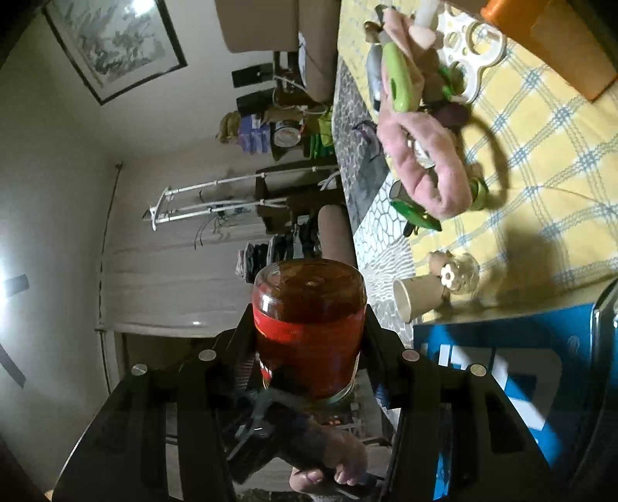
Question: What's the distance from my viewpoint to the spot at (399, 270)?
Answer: 33.5 centimeters

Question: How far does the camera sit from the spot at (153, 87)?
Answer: 136.2 centimeters

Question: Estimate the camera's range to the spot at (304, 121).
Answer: 136.9 centimeters

